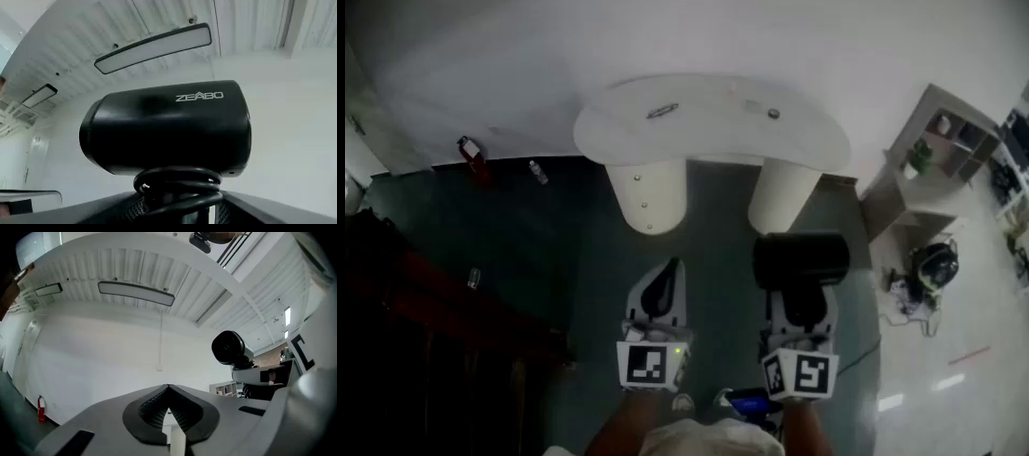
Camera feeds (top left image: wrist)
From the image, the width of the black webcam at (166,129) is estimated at 6cm.
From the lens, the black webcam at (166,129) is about 9cm away.
